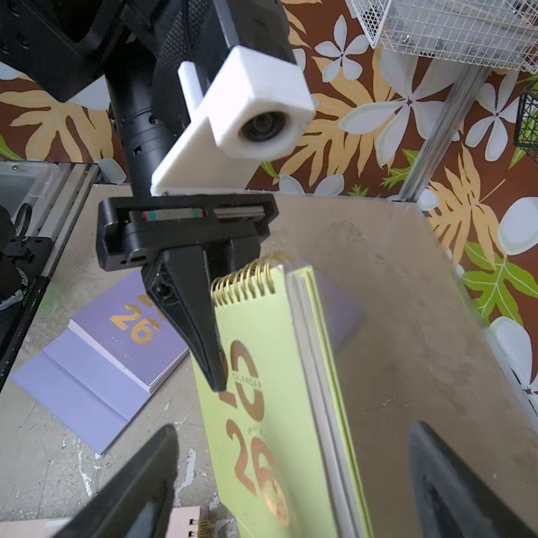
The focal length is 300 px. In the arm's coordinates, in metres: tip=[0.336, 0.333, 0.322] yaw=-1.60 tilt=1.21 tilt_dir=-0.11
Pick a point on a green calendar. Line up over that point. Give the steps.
Green calendar: at (272, 420)
Spot straight below the gripper: (261, 488)
Offset right in the picture ≈ -0.002 m
Offset up in the picture ≈ 0.016 m
Picture right, in the arm's axes = (cos(yaw), sin(yaw)) = (cos(-1.60), sin(-1.60)) = (-0.029, -1.000)
Picture up, in the arm's axes = (-sin(yaw), cos(yaw)) = (1.000, -0.029)
Move = offset right * picture right + offset up * picture up = -0.002 * (-0.029, -1.000) + 0.016 * (1.000, -0.029) = (0.016, 0.002) m
Target = tip + move = (0.336, 0.333) + (0.016, 0.002) = (0.352, 0.335) m
Distance to move = sqrt(0.016^2 + 0.002^2) = 0.016 m
Lined up before moving (within 0.02 m)? 0.016 < 0.02, so yes
